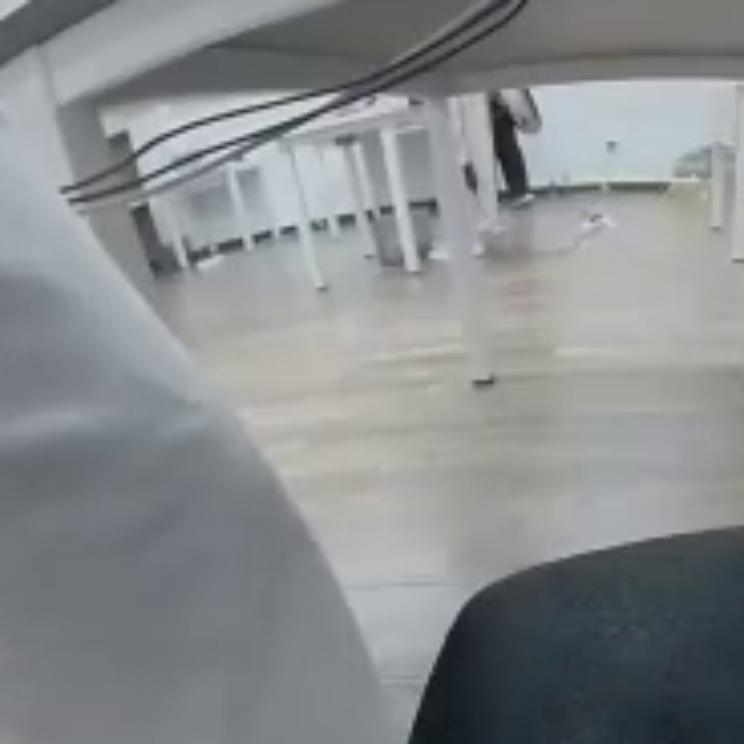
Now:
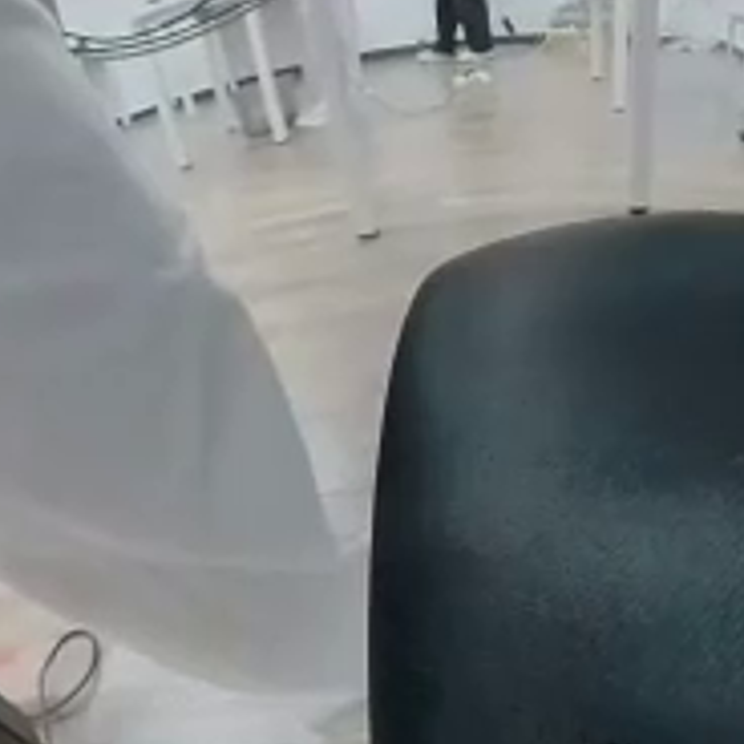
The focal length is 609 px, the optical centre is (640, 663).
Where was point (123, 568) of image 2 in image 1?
out of view
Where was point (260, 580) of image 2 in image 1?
out of view
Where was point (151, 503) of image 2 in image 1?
out of view
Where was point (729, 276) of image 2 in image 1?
out of view
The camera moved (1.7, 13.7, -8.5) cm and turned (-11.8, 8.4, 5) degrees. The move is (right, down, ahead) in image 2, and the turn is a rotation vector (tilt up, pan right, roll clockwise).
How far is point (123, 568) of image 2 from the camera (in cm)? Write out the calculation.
Same point in image 1: out of view, so can't triangulate
Depth ≈ 33.6 cm
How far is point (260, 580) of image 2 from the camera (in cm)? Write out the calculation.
Same point in image 1: out of view, so can't triangulate
Depth ≈ 42.0 cm
